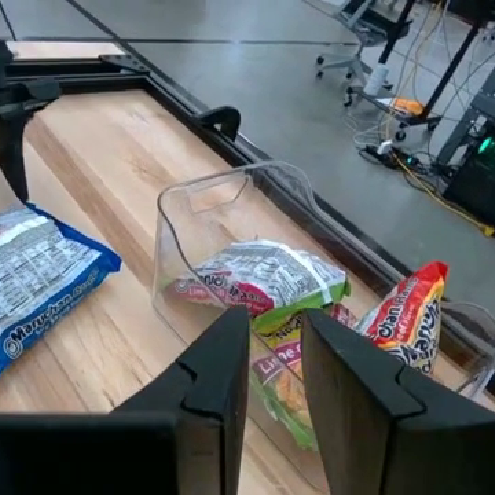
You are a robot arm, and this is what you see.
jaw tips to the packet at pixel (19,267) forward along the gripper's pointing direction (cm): 20.7
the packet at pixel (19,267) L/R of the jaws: left
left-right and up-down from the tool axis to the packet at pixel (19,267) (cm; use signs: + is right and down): -16.9, 7.1
